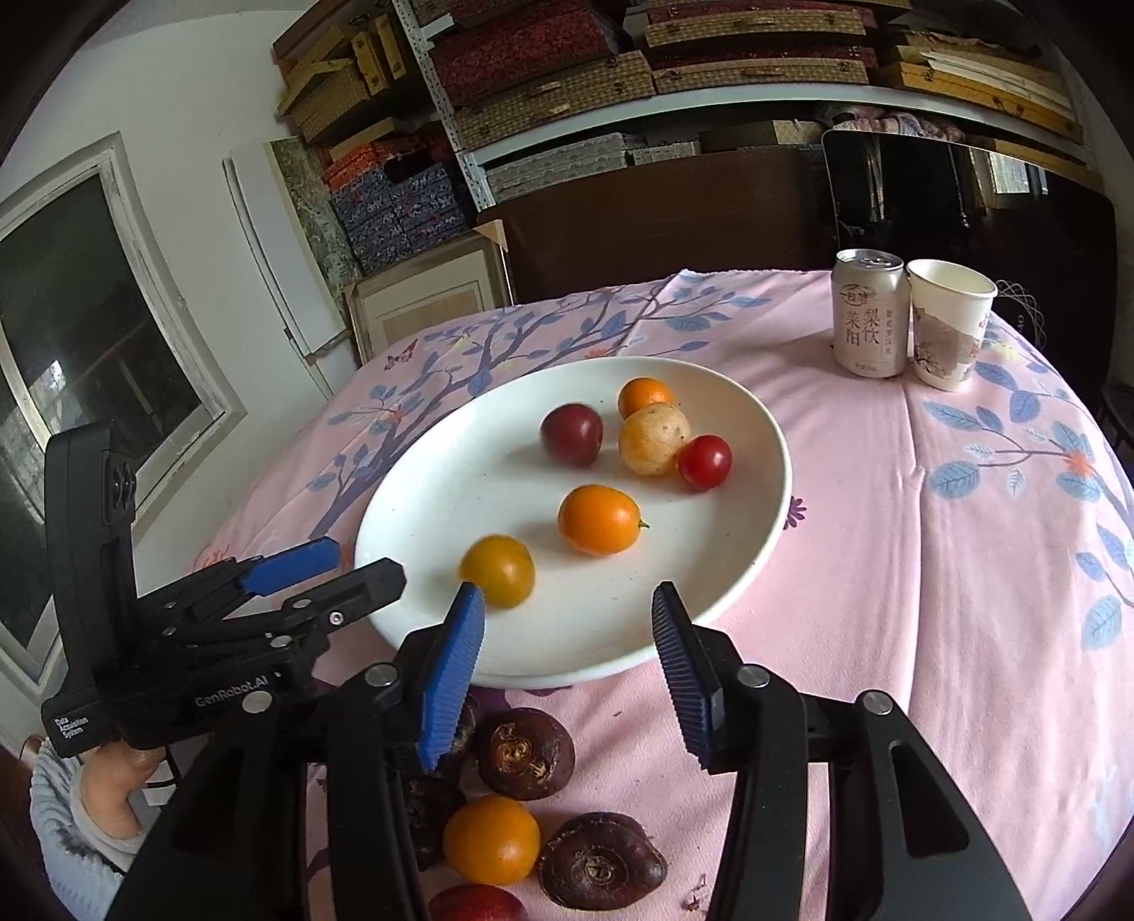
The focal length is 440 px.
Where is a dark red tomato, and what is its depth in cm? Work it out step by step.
Position in the image: (706, 458)
Opposite edges: (685, 482), (725, 442)
Apparent size = √((725 - 685)² + (482 - 442)²) = 57 px
Physical size ≈ 3.1 cm
Depth = focal length · physical size / apparent size = 440 · 3.1 / 57 = 23.9 cm
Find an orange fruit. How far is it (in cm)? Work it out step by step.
Position in the image: (600, 519)
Opposite edges: (569, 493), (629, 546)
Apparent size = √((629 - 569)² + (546 - 493)²) = 80 px
Physical size ≈ 3.9 cm
Depth = focal length · physical size / apparent size = 440 · 3.9 / 80 = 21.4 cm
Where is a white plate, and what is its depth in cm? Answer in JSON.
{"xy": [478, 475], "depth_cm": 31.2}
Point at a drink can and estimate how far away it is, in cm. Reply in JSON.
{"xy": [868, 279], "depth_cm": 22.5}
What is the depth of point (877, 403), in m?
0.249
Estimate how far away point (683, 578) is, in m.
0.200
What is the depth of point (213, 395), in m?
1.024
